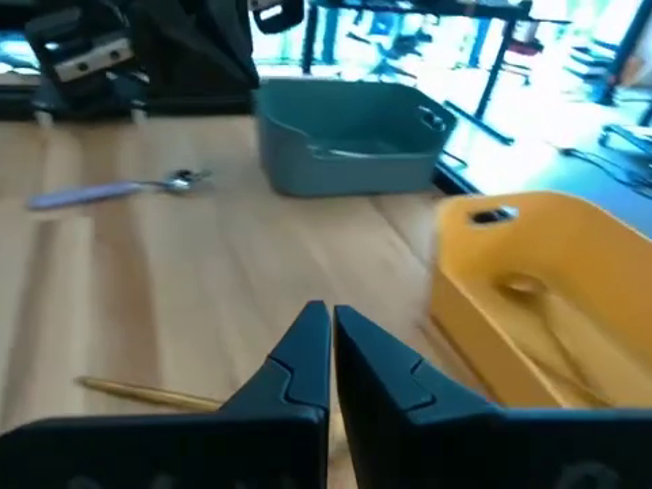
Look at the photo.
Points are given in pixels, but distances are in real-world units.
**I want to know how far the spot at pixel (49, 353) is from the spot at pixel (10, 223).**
6.1 in

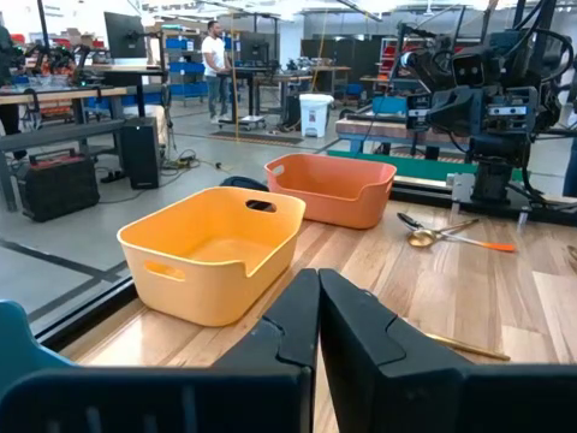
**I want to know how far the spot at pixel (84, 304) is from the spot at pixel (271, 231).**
9.8 in

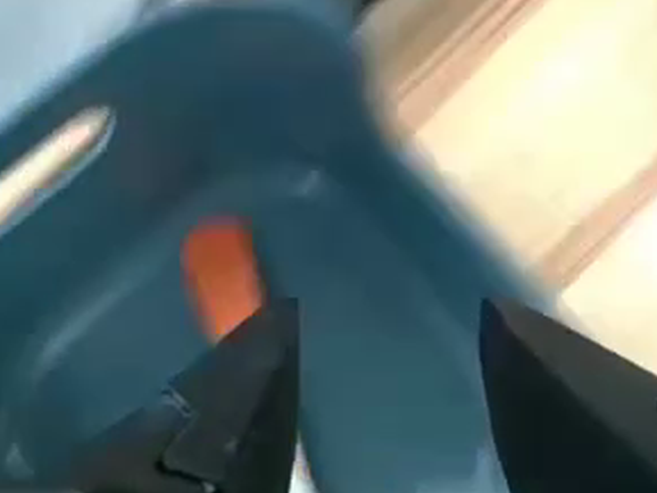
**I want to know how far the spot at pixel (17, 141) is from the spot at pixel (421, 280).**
4.1 in

